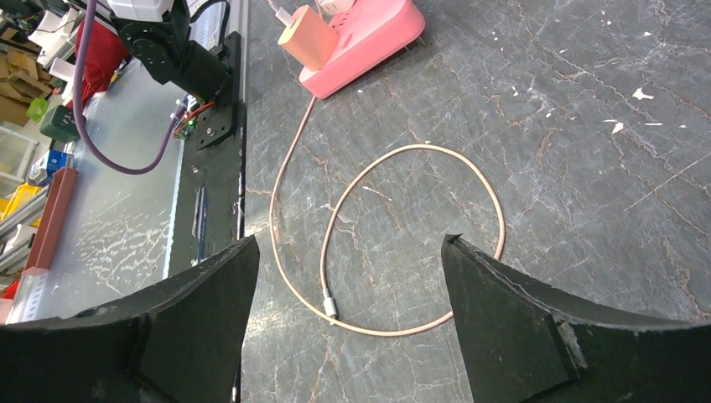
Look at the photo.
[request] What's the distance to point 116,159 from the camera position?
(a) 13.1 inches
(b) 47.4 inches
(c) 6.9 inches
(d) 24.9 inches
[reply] d
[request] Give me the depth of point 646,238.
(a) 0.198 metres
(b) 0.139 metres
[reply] a
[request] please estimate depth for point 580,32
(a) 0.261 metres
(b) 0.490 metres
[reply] a
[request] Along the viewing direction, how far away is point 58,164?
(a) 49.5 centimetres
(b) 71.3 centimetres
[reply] b
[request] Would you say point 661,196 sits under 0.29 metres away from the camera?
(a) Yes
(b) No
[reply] a
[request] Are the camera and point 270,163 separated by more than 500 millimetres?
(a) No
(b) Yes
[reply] a
